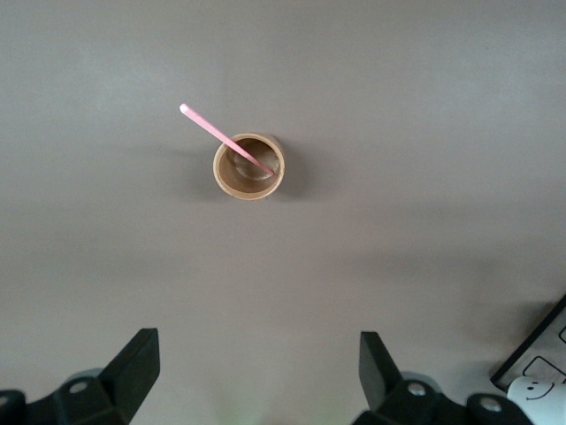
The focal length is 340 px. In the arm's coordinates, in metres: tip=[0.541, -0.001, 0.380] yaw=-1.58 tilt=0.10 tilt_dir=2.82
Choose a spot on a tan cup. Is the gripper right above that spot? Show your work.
Tan cup: at (246, 188)
Going straight down, the gripper lands at: (283, 200)
Gap right in the image: about -0.046 m
Gap up in the image: about 0.032 m
Image right, in the arm's axes = (cos(yaw), sin(yaw)) = (cos(-1.58), sin(-1.58)) = (-0.009, -1.000)
Image up, in the arm's axes = (-sin(yaw), cos(yaw)) = (1.000, -0.009)
Move = gap right * image right + gap up * image up = -0.046 * (-0.009, -1.000) + 0.032 * (1.000, -0.009) = (0.032, 0.046) m
Target = tip + move = (0.541, -0.001) + (0.032, 0.046) = (0.573, 0.045) m
Distance to move = sqrt(0.032^2 + 0.046^2) = 0.056 m
Lined up (within 0.02 m)? 0.056 >= 0.02, so no
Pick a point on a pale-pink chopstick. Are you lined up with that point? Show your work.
Pale-pink chopstick: at (187, 111)
Going straight down, the gripper lands at: (283, 200)
Gap right in the image: about -0.080 m
Gap up in the image: about 0.119 m
Image right, in the arm's axes = (cos(yaw), sin(yaw)) = (cos(-1.58), sin(-1.58)) = (-0.009, -1.000)
Image up, in the arm's axes = (-sin(yaw), cos(yaw)) = (1.000, -0.009)
Move = gap right * image right + gap up * image up = -0.080 * (-0.009, -1.000) + 0.119 * (1.000, -0.009) = (0.120, 0.079) m
Target = tip + move = (0.541, -0.001) + (0.120, 0.079) = (0.661, 0.078) m
Distance to move = sqrt(0.120^2 + 0.079^2) = 0.144 m
Lined up (within 0.02 m)? 0.144 >= 0.02, so no
